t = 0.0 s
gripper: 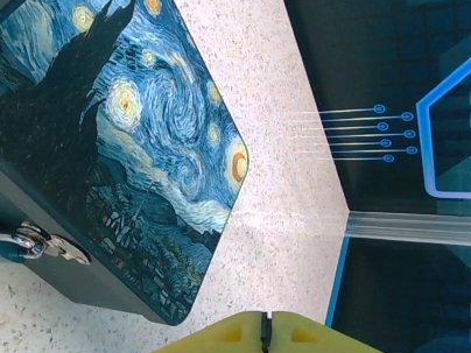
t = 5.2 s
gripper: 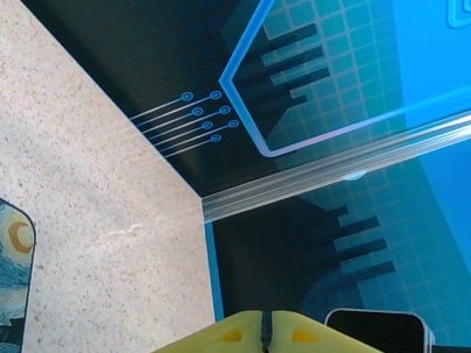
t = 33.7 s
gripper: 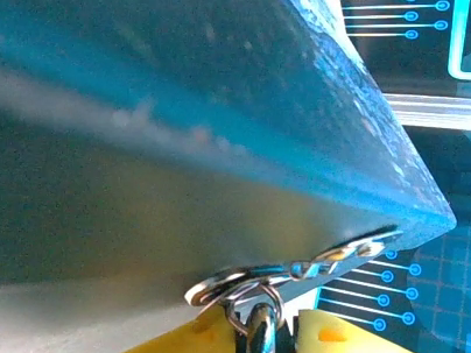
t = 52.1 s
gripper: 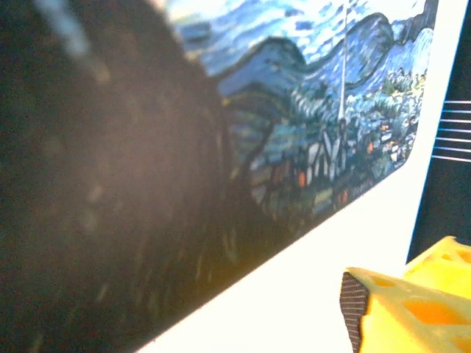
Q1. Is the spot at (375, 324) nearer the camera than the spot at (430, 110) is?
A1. Yes.

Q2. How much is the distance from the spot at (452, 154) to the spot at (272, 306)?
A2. 0.54 metres.

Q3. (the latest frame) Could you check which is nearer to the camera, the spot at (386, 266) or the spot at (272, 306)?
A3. The spot at (272, 306).

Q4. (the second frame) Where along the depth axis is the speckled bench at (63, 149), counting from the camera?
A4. 0.49 metres.

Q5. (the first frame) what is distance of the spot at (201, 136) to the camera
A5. 0.26 metres.

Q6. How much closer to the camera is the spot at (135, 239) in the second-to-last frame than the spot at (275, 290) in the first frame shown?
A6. 0.50 metres.

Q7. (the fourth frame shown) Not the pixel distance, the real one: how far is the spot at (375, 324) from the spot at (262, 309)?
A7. 0.14 metres.

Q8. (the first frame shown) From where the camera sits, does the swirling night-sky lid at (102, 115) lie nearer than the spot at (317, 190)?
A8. Yes.

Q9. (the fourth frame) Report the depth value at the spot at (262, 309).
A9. 0.20 metres.

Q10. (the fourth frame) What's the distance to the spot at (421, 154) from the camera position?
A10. 0.47 metres.

